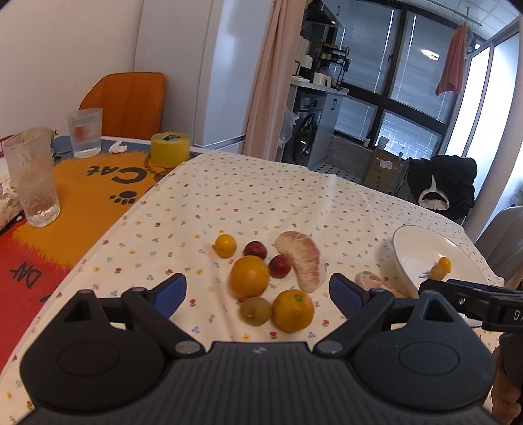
<question>How wide is the small yellow fruit at (224,245) where the fingers would close on it?
A: 2 inches
B: 1 inch</question>
<answer>B: 1 inch</answer>
<question>Tell me the distance between the camera and the yellow tape roll at (169,148).
A: 8 inches
B: 70 inches
C: 16 inches
D: 34 inches</question>
<answer>C: 16 inches</answer>
<question>What's the as-the-crow-flies distance from the yellow tape roll at (169,148) to the long peeled pomelo segment at (295,245)?
A: 12 inches
B: 21 inches</question>
<answer>A: 12 inches</answer>
